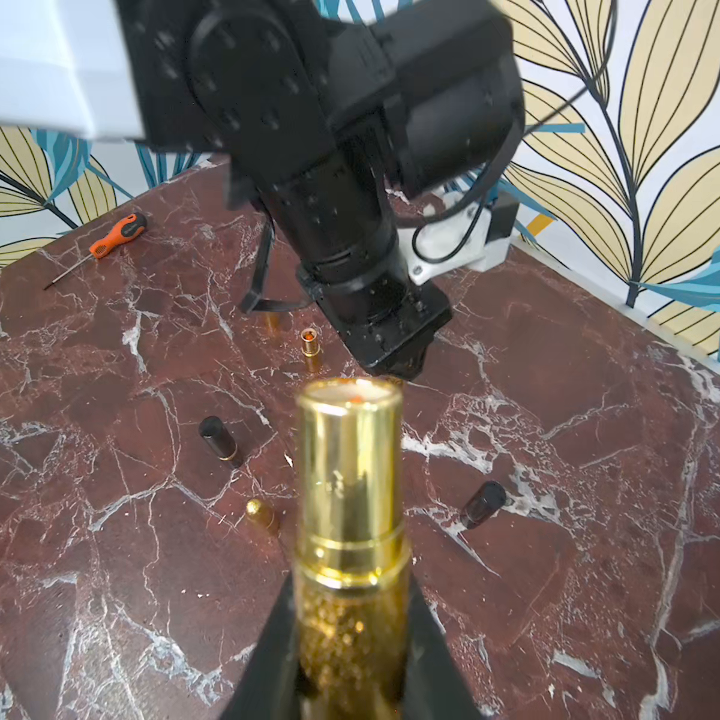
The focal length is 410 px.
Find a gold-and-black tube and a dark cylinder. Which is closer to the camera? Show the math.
Gold-and-black tube: pixel (350, 578), depth ≈ 6.0 cm
Dark cylinder: pixel (490, 498), depth ≈ 31.5 cm
Compare the depths: 6.0 < 31.5
Closer to the camera: gold-and-black tube
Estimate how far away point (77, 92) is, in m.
0.129
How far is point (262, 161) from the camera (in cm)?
15.9
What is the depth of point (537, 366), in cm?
46.3
